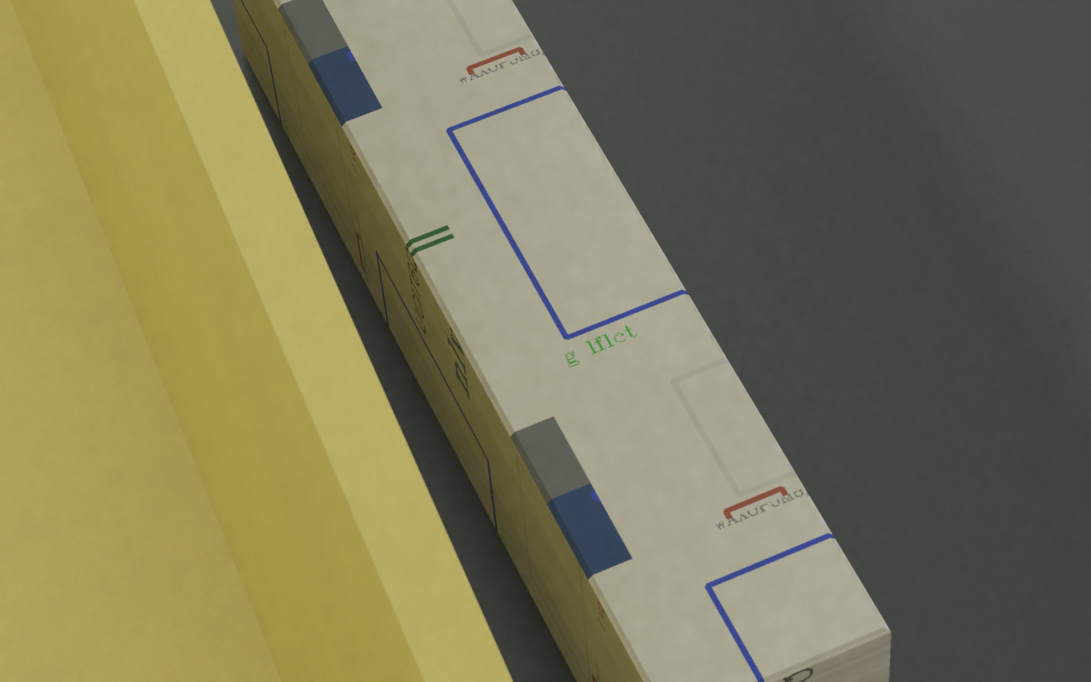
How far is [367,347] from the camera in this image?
0.577m

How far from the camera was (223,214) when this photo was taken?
1.245ft

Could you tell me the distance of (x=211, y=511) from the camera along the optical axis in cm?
55.6

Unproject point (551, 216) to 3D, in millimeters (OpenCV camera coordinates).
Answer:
(1, -19, 535)

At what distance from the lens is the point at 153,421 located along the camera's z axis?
56.7 centimetres

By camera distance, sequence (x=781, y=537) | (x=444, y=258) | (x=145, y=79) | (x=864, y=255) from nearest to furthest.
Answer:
1. (x=145, y=79)
2. (x=781, y=537)
3. (x=444, y=258)
4. (x=864, y=255)

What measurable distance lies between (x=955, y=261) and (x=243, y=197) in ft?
0.740

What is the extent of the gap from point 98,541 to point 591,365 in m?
0.090

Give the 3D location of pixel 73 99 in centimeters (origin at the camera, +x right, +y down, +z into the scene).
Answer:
(-7.5, -3.8, 55.0)

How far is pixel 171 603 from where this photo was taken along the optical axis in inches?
21.51

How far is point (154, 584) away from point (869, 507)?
0.114m

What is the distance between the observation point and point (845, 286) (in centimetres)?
57.9

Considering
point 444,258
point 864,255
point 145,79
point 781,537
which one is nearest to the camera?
point 145,79

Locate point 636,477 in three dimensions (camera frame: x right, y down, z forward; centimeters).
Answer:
(1.3, 2.0, 50.6)

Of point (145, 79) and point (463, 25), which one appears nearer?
point (145, 79)

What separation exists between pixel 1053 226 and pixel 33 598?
18.0cm

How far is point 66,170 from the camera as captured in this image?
1.966 feet

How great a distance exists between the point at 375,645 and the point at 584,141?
180mm

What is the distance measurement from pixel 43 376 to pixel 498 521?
0.270 ft

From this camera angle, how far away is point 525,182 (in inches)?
21.23

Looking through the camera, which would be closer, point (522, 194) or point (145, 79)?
point (145, 79)

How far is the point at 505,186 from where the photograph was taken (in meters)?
0.539
